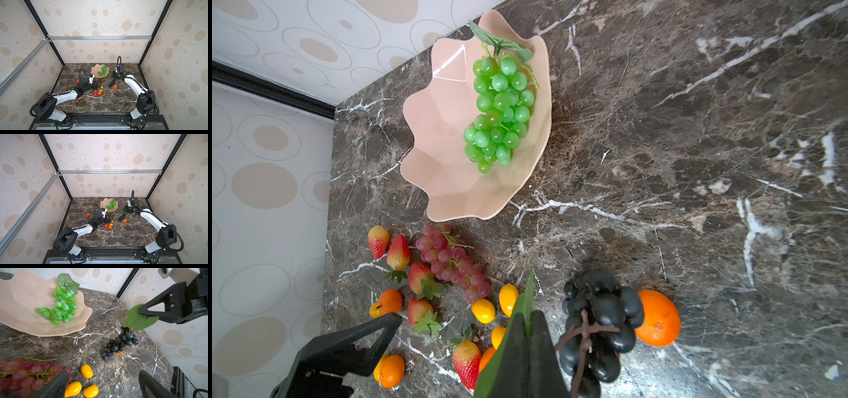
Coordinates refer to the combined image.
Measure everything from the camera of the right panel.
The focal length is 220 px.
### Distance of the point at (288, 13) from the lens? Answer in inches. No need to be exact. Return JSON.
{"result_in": 15}

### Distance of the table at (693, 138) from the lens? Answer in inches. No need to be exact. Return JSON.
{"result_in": 9}

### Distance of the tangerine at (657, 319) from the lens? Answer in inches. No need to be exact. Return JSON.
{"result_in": 8}

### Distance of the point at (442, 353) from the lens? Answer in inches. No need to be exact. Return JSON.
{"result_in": 14}

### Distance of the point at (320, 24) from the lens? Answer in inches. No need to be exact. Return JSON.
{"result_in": 16}

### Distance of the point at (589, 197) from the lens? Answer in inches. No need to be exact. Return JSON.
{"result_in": 10}

